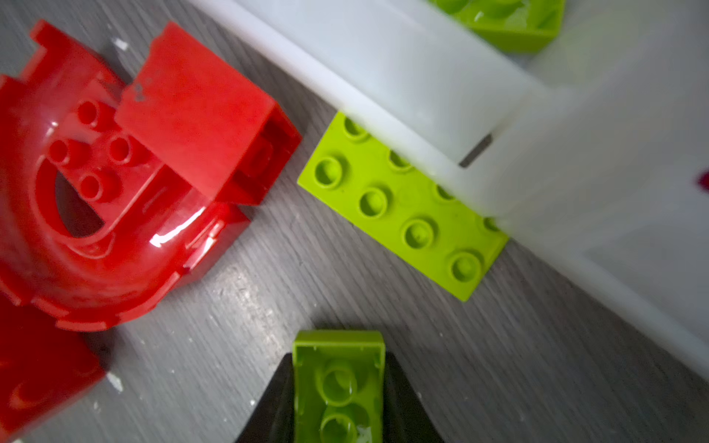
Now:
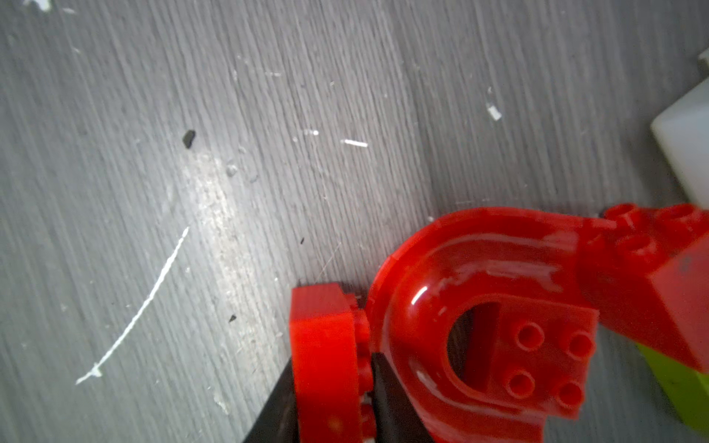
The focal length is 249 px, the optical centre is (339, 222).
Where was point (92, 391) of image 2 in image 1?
out of view
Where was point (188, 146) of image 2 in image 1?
out of view
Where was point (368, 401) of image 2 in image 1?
moved
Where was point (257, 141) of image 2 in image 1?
out of view
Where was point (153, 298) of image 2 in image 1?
out of view
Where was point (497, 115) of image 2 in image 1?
[122, 45]
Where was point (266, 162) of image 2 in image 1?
out of view
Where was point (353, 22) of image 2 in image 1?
out of view
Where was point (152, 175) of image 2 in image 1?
out of view
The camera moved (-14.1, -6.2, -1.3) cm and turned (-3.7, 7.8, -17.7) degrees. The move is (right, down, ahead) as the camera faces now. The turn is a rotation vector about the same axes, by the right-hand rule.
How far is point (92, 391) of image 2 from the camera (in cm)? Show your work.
Same point in image 1: out of view, so can't triangulate
Depth by eye ≈ 10.6 cm
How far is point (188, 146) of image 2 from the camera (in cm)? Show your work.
Same point in image 1: out of view, so can't triangulate
Depth by eye ≈ 9.8 cm
